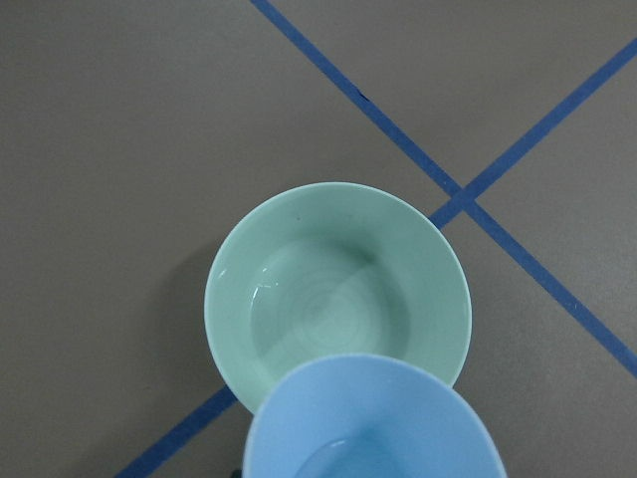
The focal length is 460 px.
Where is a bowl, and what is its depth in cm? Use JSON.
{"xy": [334, 268], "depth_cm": 25.4}
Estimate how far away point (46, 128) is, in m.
0.281
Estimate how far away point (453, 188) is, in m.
0.283
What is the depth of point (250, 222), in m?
0.222
